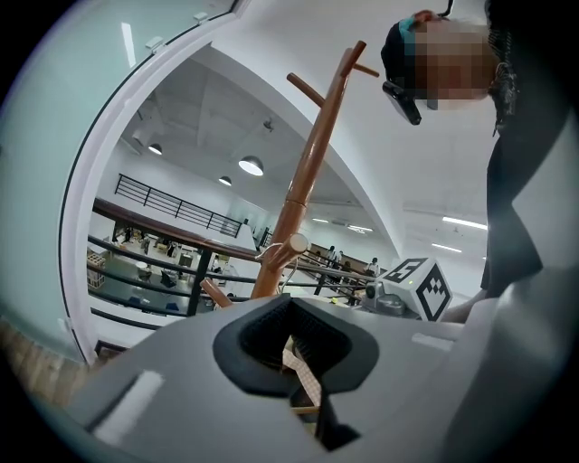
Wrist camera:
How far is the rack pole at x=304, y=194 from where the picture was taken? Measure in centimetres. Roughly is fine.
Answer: 18 cm
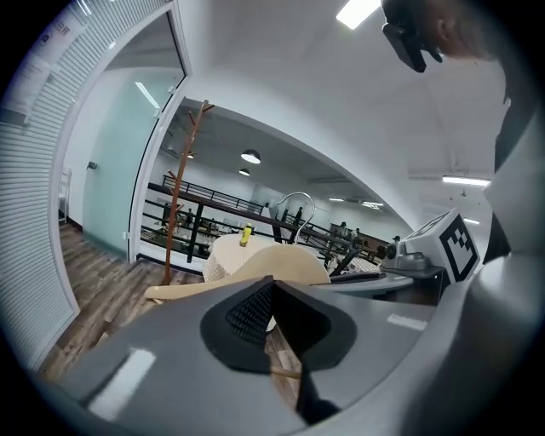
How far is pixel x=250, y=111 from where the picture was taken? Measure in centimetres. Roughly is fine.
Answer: 143 cm
